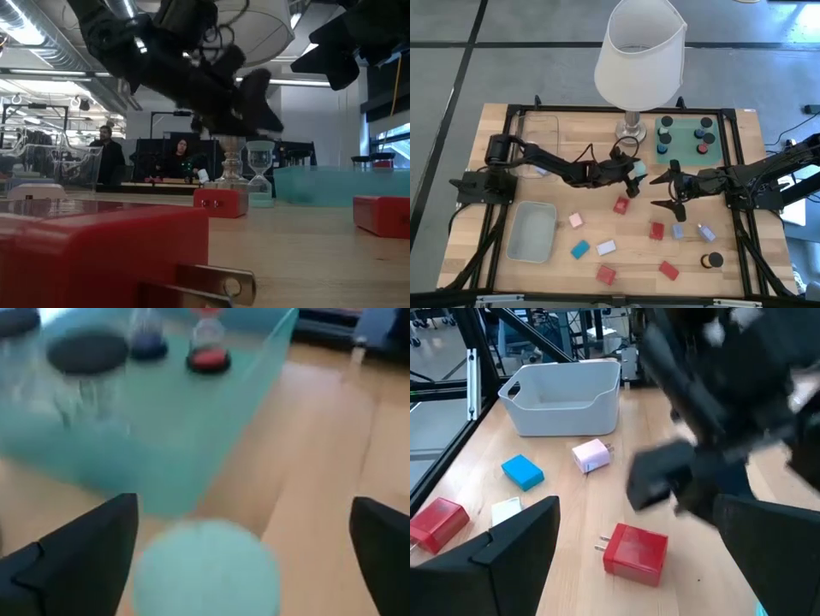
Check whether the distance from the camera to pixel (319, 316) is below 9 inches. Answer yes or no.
no
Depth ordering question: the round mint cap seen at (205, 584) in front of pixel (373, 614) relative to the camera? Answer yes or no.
yes
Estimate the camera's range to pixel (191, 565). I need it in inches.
It's 4.8 inches away.
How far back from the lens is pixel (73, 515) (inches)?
The camera is 10.3 inches from pixel (73, 515).
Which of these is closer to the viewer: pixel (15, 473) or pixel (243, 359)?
Closer: pixel (15, 473)
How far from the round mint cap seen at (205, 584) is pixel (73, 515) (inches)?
Around 6.6 inches, point to point.
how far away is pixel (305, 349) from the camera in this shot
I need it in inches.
I'd estimate 16.9 inches.
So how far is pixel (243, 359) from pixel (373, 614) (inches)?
My estimate is 10.9 inches.
